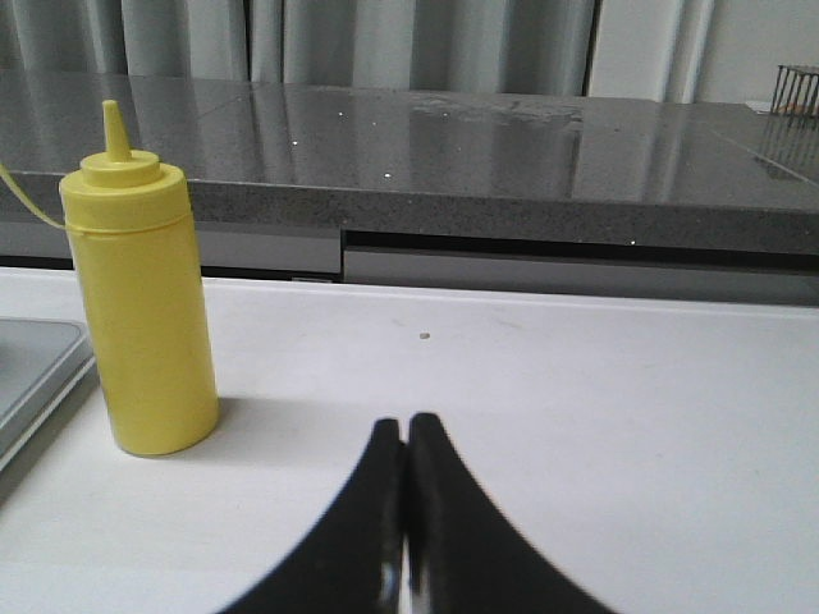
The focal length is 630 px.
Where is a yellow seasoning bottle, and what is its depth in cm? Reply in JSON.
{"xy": [138, 307], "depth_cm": 32.6}
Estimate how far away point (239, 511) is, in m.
0.340
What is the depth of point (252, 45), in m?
1.105
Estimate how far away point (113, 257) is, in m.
0.314
